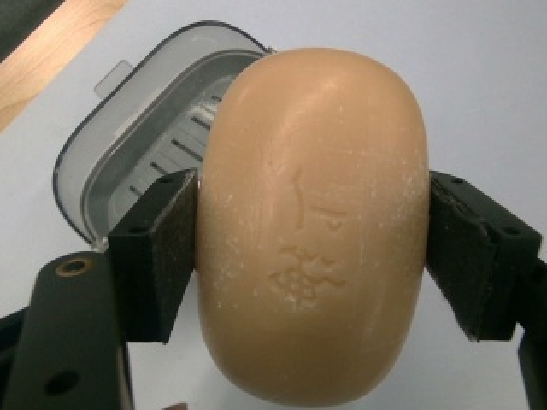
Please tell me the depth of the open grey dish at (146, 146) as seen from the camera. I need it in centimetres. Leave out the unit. 19.7
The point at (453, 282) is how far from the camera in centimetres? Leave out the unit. 8.6
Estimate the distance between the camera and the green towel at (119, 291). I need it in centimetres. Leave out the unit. Not in the image
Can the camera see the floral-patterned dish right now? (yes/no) No
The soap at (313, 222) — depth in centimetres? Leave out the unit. 8.2
